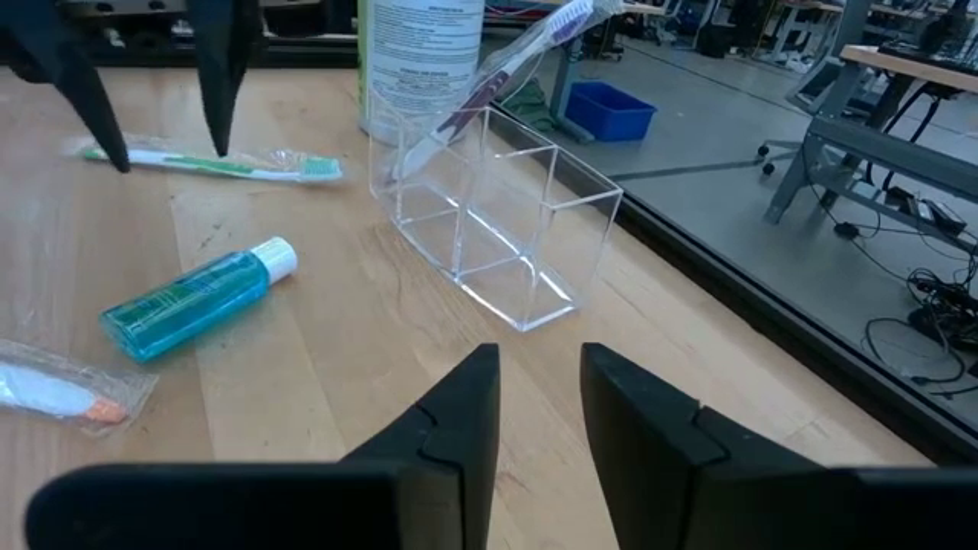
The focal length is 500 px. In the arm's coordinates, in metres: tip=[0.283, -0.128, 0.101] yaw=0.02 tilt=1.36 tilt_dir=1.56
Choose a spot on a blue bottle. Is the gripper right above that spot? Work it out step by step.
Blue bottle: at (178, 310)
Going straight down, the gripper lands: below the image
Gap right in the image ≈ -0.147 m
Gap up in the image ≈ 0.101 m
Image right, in the arm's axes = (cos(yaw), sin(yaw)) = (cos(0.02), sin(0.02)) = (1.000, 0.020)
Image up, in the arm's axes = (-sin(yaw), cos(yaw)) = (-0.020, 1.000)
Move = gap right × image right + gap up × image up = -0.147 × (1.000, 0.020) + 0.101 × (-0.020, 1.000) = (-0.149, 0.098) m
Goal = tip + move = (0.283, -0.128) + (-0.149, 0.098) = (0.134, -0.030) m
Distance to move = √((-0.149)² + 0.098²) = 0.178 m
Lined up (within 0.02 m)? 0.178 ≥ 0.02, so no
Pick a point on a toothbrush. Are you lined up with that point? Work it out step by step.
Toothbrush: at (321, 168)
Going straight down, the gripper lands: below the image
Gap right in the image ≈ -0.131 m
Gap up in the image ≈ 0.278 m
Image right, in the arm's axes = (cos(yaw), sin(yaw)) = (cos(0.02), sin(0.02)) = (1.000, 0.020)
Image up, in the arm's axes = (-sin(yaw), cos(yaw)) = (-0.020, 1.000)
Move = gap right × image right + gap up × image up = -0.131 × (1.000, 0.020) + 0.278 × (-0.020, 1.000) = (-0.137, 0.275) m
Goal = tip + move = (0.283, -0.128) + (-0.137, 0.275) = (0.146, 0.147) m
Distance to move = √((-0.137)² + 0.275²) = 0.307 m
Lined up (within 0.02 m)? 0.307 ≥ 0.02, so no
